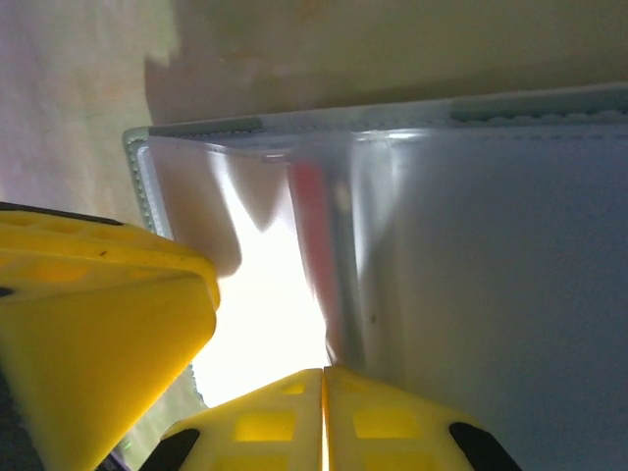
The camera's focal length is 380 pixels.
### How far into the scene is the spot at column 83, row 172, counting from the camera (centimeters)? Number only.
16.7

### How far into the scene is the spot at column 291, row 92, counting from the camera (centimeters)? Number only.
8.0

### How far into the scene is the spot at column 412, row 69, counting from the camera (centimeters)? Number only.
6.2

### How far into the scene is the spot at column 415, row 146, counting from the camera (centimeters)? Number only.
6.6

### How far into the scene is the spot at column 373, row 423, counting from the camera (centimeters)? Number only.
7.1

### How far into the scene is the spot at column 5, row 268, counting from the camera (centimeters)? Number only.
6.8

